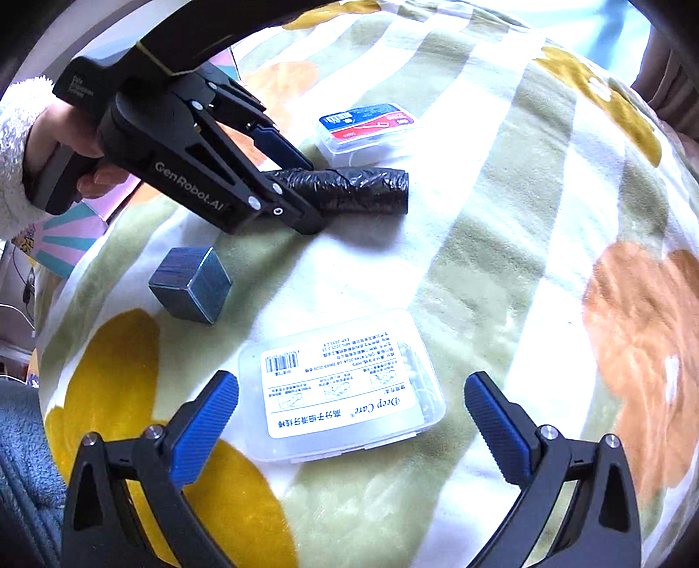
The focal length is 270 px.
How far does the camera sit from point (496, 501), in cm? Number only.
9.9
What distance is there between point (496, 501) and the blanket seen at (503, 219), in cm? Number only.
18.1
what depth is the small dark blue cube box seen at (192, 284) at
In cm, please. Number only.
13.2
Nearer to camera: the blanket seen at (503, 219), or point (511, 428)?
point (511, 428)
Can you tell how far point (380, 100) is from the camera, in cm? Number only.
21.5
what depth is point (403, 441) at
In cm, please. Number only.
12.4
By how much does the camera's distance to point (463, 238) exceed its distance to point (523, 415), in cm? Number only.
8.7
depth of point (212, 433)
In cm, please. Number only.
8.2
